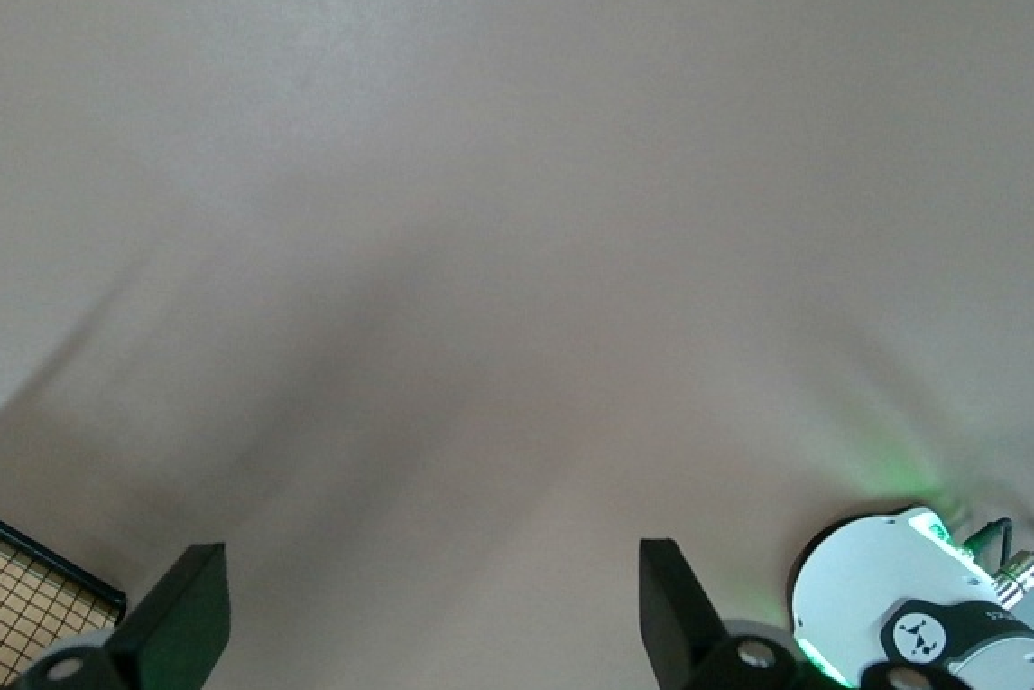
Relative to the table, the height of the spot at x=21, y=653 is 8.2 cm.
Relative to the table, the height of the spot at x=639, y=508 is 0.0 cm.
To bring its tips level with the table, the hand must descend 35.0 cm.
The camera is 49.4 cm above the table.
